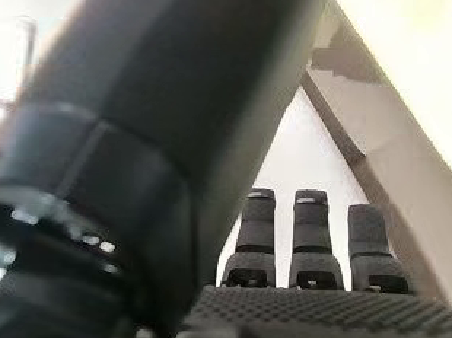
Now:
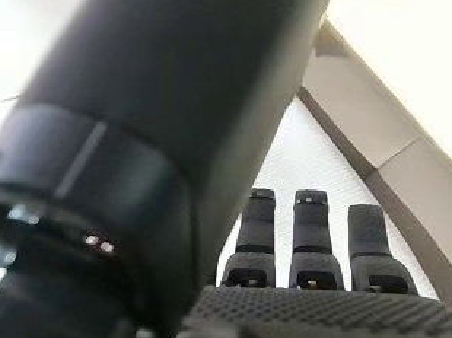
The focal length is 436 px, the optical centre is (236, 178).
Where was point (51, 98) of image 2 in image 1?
on the gripper
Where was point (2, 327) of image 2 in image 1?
on the gripper
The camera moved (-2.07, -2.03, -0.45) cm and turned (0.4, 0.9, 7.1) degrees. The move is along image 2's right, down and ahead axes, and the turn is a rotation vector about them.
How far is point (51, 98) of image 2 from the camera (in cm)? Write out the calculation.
Same point in image 1: it moves with the camera, so can't triangulate
Depth ≈ 5.0 cm
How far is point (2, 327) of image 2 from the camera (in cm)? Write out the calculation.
Same point in image 1: it moves with the camera, so can't triangulate
Depth ≈ 4.7 cm
